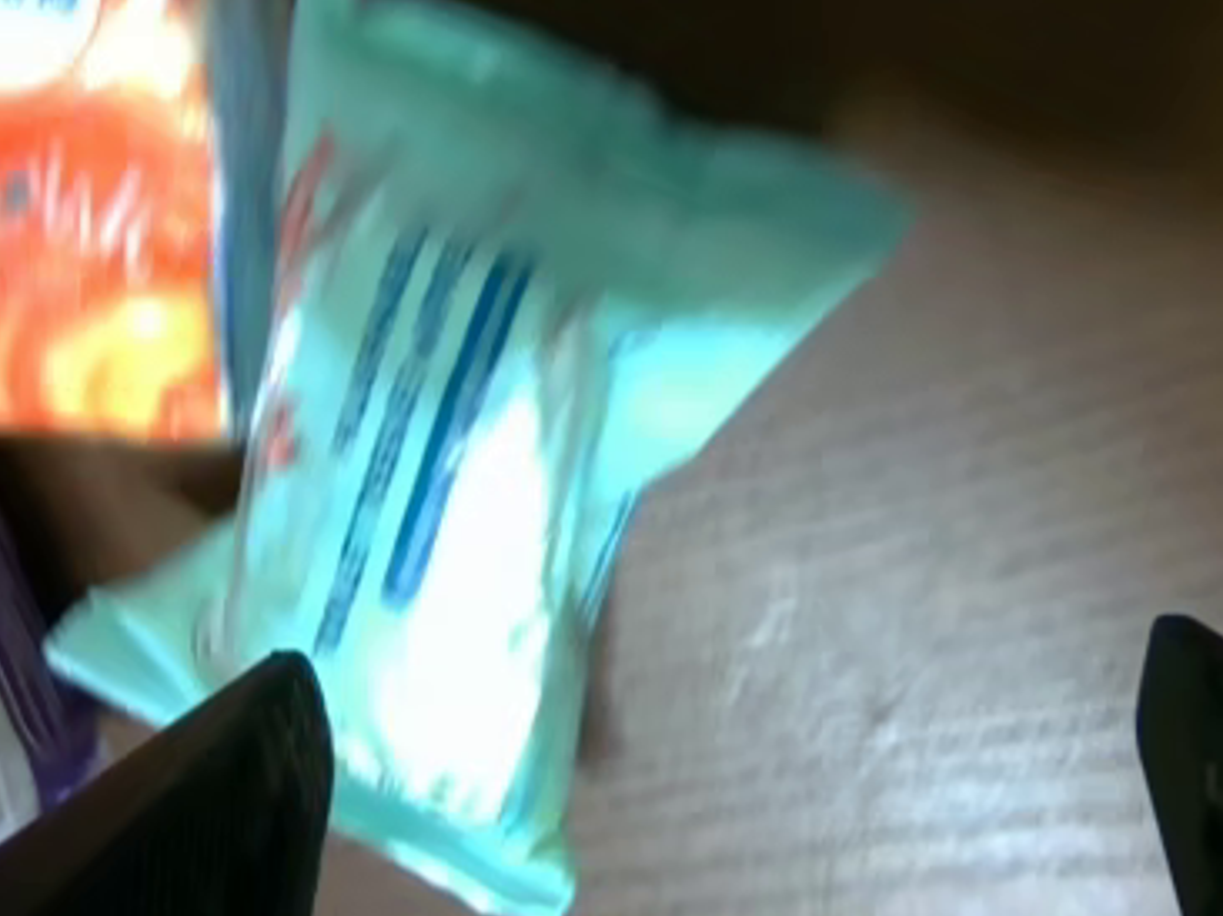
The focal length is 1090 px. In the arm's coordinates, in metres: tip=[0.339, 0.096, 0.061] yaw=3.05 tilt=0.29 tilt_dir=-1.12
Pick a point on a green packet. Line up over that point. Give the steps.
Green packet: at (569, 259)
Spot straight below the gripper: (778, 491)
Error right in the picture ≈ -0.021 m
Error up in the picture ≈ 0.038 m
Picture right, in the arm's axes = (cos(yaw), sin(yaw)) = (cos(3.05), sin(3.05)) = (-0.996, 0.091)
Picture up, in the arm's axes = (-sin(yaw), cos(yaw)) = (-0.091, -0.996)
Move = error right × picture right + error up × picture up = -0.021 × (-0.996, 0.091) + 0.038 × (-0.091, -0.996) = (0.017, -0.040) m
Goal = tip + move = (0.339, 0.096) + (0.017, -0.040) = (0.356, 0.056) m
Distance to move = √(0.017² + (-0.040)²) = 0.043 m
Lined up already (within 0.02 m)? 0.043 ≥ 0.02, so no
